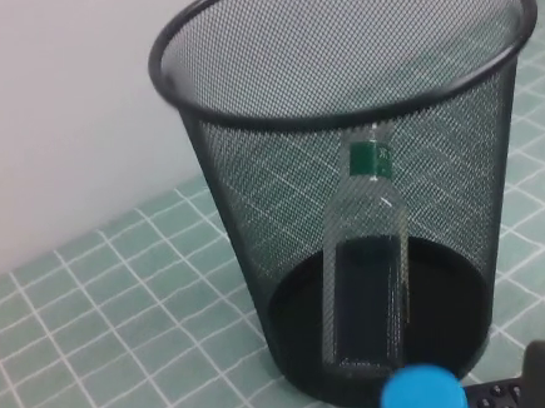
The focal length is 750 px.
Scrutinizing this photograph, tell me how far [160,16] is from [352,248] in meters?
0.360

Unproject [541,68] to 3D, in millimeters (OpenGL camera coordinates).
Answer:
(309, 156, -873)

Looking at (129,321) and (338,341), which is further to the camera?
(129,321)

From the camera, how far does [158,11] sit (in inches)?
28.98

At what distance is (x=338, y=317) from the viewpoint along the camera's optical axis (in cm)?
51.6

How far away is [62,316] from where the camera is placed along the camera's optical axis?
70.0cm

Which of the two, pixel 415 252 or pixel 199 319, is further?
pixel 199 319

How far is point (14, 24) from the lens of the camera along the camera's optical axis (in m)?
0.669

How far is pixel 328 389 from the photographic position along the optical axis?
0.544 meters

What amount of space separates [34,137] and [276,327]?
329 mm

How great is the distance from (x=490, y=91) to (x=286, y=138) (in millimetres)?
113

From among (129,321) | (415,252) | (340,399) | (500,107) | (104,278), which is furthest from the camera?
(104,278)

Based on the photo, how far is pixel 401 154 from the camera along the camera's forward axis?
1.394 ft

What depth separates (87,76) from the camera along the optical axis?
72.6 centimetres

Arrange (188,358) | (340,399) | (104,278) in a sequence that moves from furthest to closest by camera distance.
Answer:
(104,278) > (188,358) > (340,399)

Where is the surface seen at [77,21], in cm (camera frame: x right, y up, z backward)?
(-17.6, 16.4, -69.8)

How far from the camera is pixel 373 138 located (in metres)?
0.407

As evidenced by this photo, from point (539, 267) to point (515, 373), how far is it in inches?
4.58

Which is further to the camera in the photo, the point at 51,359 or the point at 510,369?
the point at 51,359

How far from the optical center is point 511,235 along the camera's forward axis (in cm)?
66.1

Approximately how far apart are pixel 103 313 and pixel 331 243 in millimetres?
295

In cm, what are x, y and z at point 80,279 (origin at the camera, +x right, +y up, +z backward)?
(-18.6, -7.4, -73.7)

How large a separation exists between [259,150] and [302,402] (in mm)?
228
